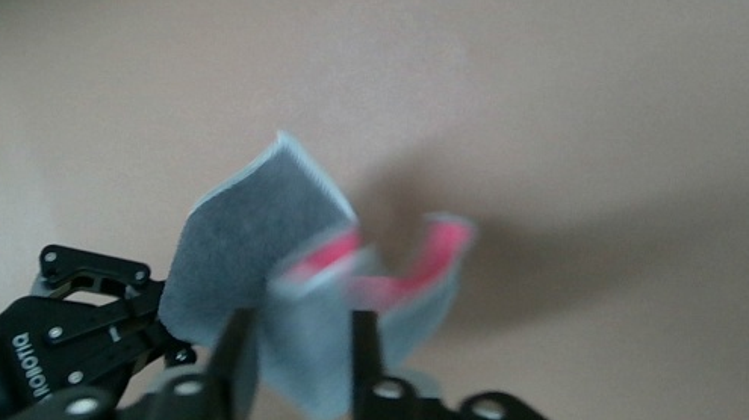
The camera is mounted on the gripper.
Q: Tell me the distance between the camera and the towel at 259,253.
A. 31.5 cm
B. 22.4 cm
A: B
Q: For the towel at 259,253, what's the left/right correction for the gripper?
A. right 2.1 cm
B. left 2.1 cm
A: B
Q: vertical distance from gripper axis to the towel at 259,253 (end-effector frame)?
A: Up 0.6 cm.
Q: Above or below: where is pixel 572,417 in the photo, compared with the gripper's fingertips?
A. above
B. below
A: B
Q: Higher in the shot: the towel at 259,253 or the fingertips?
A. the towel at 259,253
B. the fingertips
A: A
